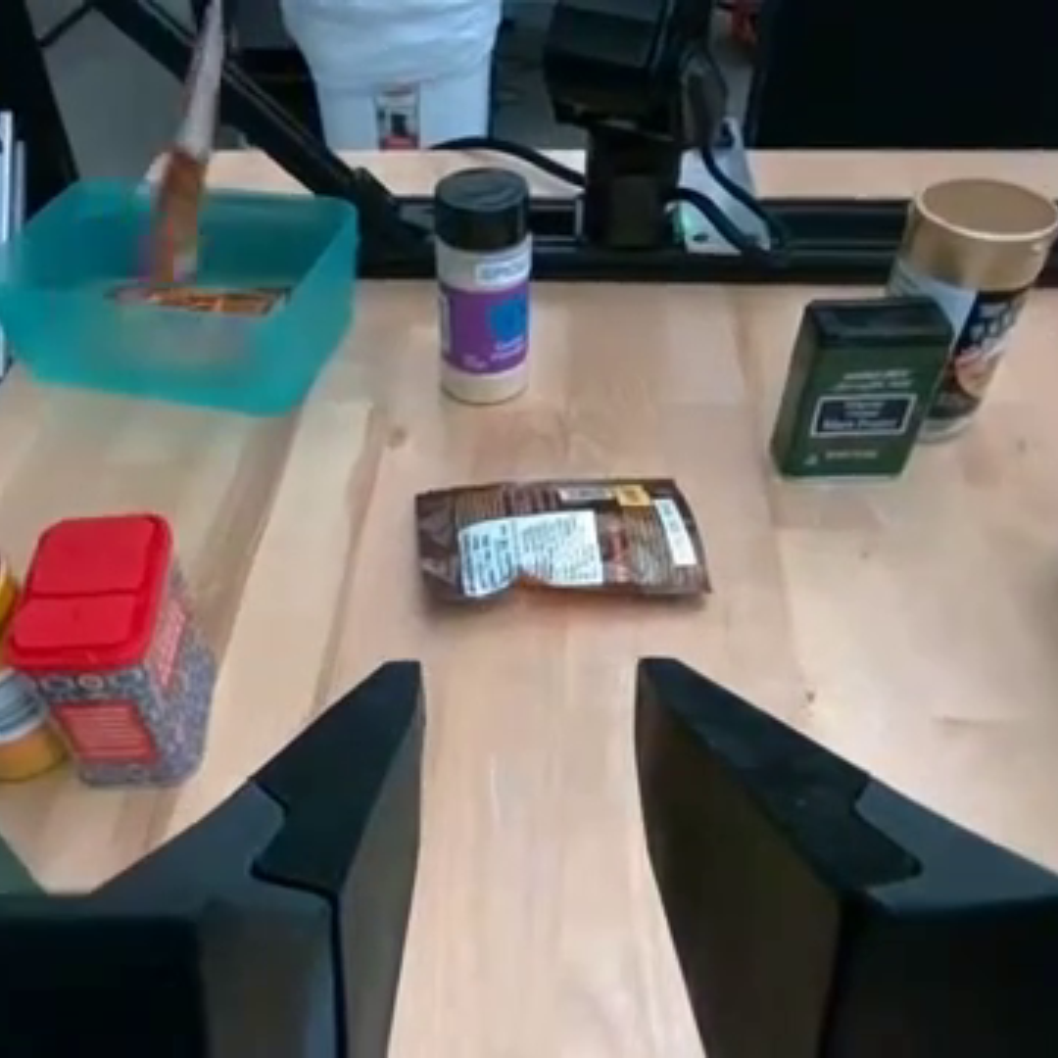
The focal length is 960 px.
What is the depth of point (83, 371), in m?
0.530
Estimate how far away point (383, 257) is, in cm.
59.6
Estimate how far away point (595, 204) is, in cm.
57.0
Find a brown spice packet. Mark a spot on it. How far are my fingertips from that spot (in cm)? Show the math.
Where the fingertips would meet: pixel (531, 695), depth: about 10.9 cm
Brown spice packet: pixel (553, 533), depth: about 41.7 cm
Forward = object depth - fingertip depth = 41.7 - 10.9 = 30.8 cm
Right of the fingertips: about 4.0 cm
Down from the fingertips: about -1.9 cm
Total distance = sqrt(forward^2 + right^2 + down^2) = sqrt(30.8^2 + 4.0^2 + (-1.9)^2) = 31.1 cm
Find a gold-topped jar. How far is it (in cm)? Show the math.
Location: (983, 221)
Edge pixels: (892, 274), (1009, 329)
Size in the image = sqrt((1009 - 892)^2 + (329 - 274)^2) = 129 px
Real size: about 5.6 cm
Distance = focal length * real size / size in the image = 960 * 5.6 / 129 = 41.7 cm
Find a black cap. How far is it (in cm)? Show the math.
Location: (480, 195)
Edge pixels: (436, 210), (527, 210)
Size in the image = 527 - 436 = 91 px
Real size: about 4.2 cm
Distance = focal length * real size / size in the image = 960 * 4.2 / 91 = 44.3 cm
